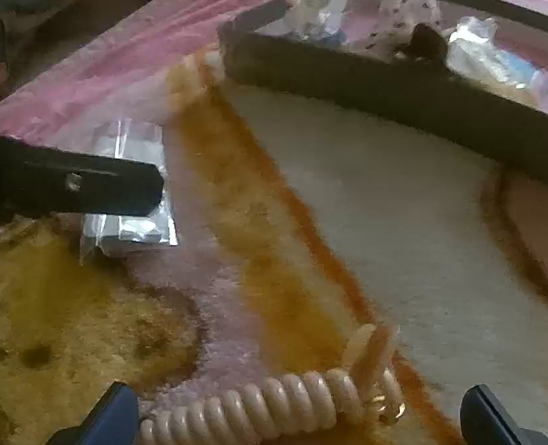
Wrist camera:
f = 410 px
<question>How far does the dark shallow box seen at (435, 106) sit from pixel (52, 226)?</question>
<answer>Approximately 209 mm.</answer>
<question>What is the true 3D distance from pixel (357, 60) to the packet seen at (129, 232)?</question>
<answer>Approximately 149 mm.</answer>
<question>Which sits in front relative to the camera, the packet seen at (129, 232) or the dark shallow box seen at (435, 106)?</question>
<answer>The packet.</answer>
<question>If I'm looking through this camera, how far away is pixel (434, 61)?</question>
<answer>Approximately 190 mm.</answer>
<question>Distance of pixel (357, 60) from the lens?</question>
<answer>Approximately 211 mm.</answer>
